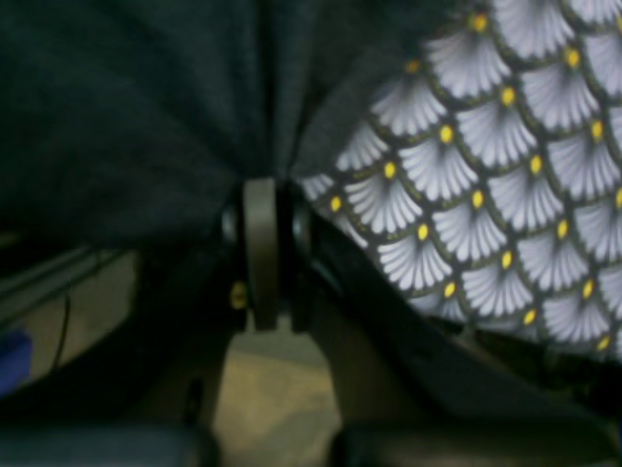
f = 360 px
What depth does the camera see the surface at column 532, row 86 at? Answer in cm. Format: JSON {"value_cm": 14.3}
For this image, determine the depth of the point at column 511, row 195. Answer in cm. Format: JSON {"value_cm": 15.4}
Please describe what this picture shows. A close view from a gripper-mounted camera shows dark fabric beside a white and dark scalloped fan pattern with yellow dots, with the blurred dark gripper in the foreground.
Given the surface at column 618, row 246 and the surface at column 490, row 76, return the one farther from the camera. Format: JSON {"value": "surface at column 618, row 246"}
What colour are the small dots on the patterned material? Yellow.
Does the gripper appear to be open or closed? The gripper appears to be closed.
